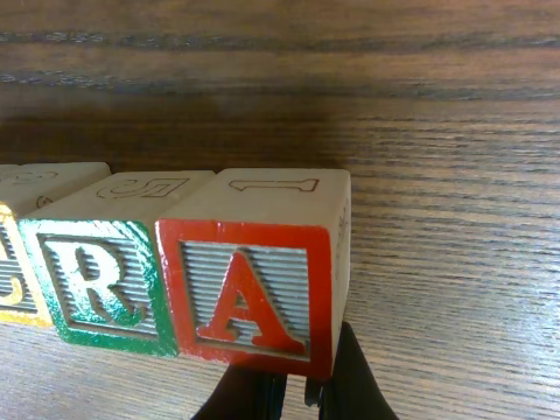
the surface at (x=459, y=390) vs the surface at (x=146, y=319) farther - The surface at (x=459, y=390).
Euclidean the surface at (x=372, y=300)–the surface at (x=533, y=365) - 40 mm.
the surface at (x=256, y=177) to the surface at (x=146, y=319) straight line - 36 mm.
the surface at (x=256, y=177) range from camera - 82 mm.
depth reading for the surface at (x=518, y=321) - 86 mm.
